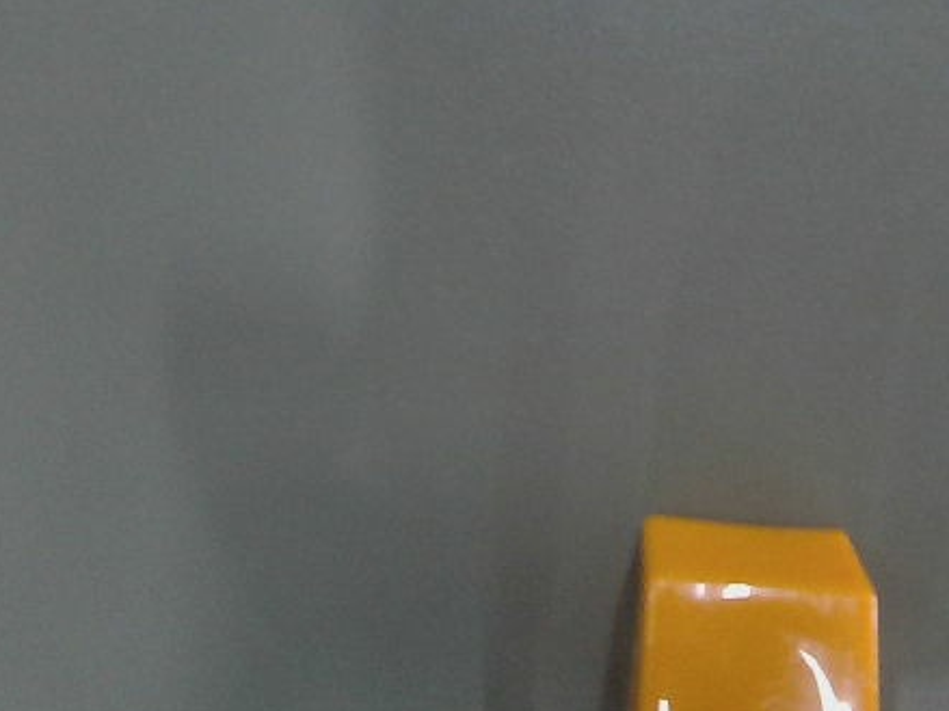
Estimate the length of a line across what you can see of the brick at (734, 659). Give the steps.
Physical size: about 3.2 cm
Edges: (636, 653), (878, 669)
Size in the image = sqrt((878 - 636)^2 + (669 - 653)^2) = 243 px
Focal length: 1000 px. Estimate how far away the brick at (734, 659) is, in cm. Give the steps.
Depth = focal length * physical size / size in the image = 1000 * 3.2 / 243 = 13.2 cm
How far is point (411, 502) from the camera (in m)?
0.153
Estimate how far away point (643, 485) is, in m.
0.152
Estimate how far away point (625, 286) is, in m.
0.147
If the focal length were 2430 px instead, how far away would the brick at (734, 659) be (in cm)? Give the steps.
Depth = focal length * physical size / size in the image = 2430 * 3.2 / 243 = 32.0 cm
